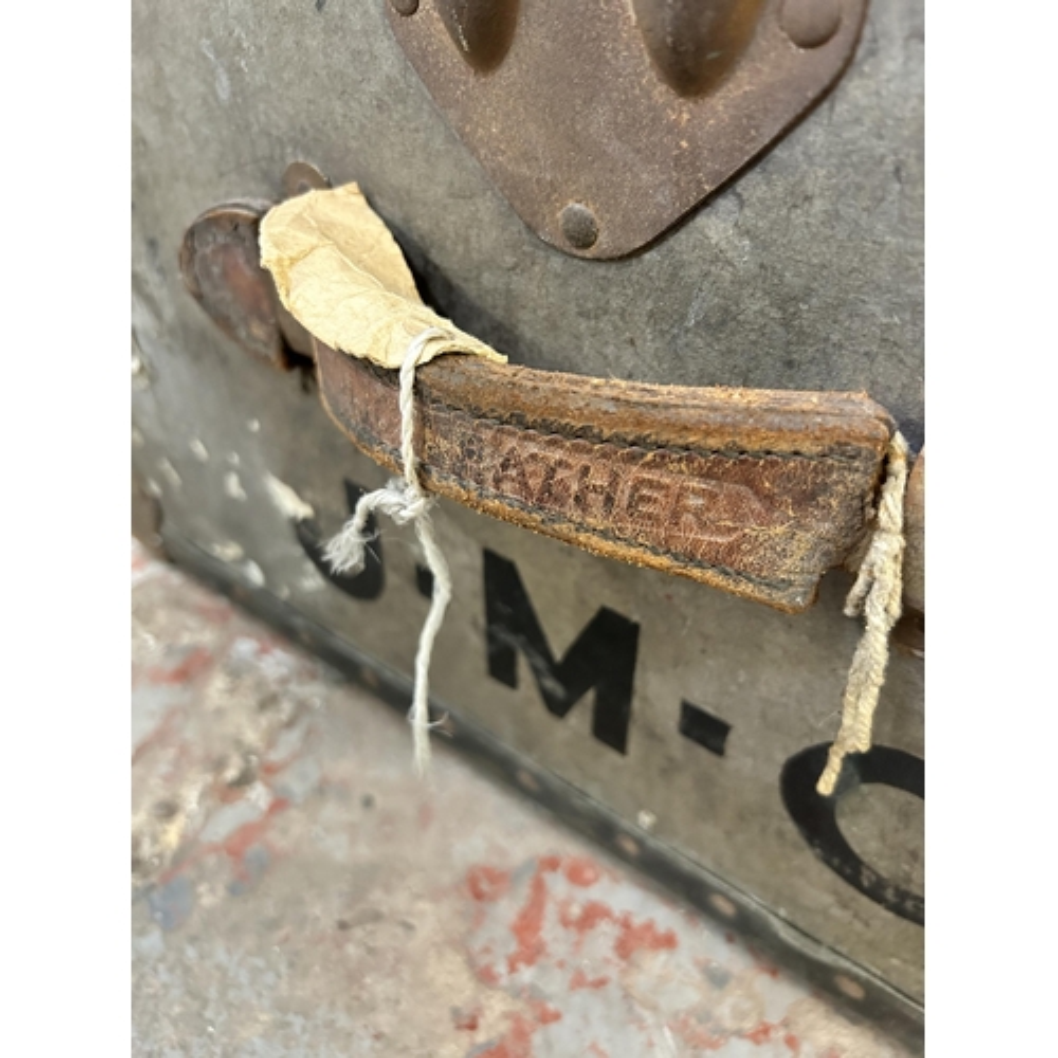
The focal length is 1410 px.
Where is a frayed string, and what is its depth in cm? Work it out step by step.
Position in the image: (417, 515)
Endpoints: (409, 345), (422, 773)
Span in the image = √((422 − 409)² + (773 − 345)²) = 428 px
Real span ≈ 8.5 cm
Distance = focal length × real span ÷ span in the image = 1410 × 8.5 ÷ 428 = 28.0 cm
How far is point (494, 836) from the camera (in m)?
0.393
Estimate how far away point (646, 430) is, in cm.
24.4
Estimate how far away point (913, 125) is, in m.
0.228
